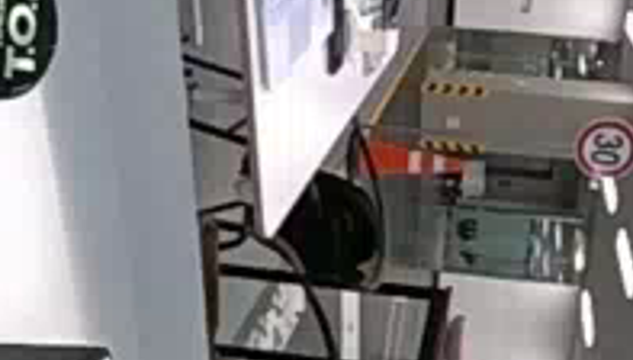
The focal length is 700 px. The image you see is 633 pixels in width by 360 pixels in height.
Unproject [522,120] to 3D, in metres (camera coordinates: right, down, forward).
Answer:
(2.438, -0.703, 7.975)

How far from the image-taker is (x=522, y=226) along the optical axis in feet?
34.18

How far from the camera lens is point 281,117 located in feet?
3.84

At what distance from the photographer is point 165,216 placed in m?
0.42

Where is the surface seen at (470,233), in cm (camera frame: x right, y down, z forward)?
(240.5, 82.5, 1062.2)

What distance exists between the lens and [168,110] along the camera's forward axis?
0.39 metres

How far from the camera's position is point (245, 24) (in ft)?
3.28

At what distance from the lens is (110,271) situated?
41.8 centimetres

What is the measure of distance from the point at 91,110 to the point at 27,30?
0.664ft

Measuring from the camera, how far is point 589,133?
15.149ft

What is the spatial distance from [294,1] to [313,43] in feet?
0.46

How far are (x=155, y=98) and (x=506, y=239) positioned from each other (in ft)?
34.76

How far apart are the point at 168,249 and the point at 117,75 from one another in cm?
10.8

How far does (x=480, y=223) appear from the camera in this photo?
34.680 ft

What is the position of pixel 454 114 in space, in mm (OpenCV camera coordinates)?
(1653, -785, 8128)

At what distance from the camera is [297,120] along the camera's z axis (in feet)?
4.13

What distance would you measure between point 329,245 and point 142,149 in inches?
54.35
